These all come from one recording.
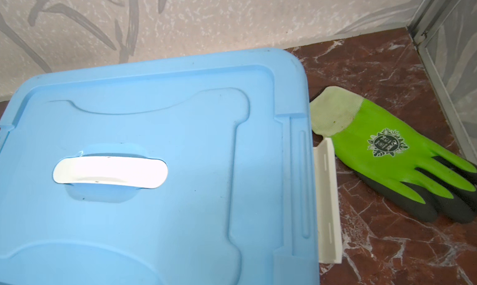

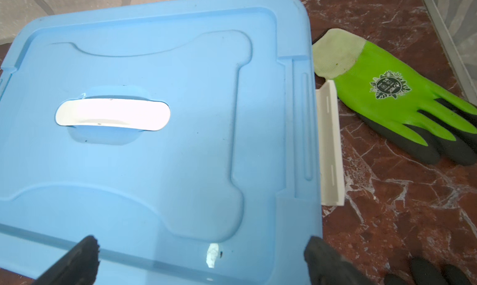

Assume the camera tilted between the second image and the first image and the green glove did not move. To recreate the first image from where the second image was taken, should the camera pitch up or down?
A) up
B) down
A
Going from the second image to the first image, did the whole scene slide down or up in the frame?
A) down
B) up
A
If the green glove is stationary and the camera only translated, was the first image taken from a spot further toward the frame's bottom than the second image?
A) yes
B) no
B
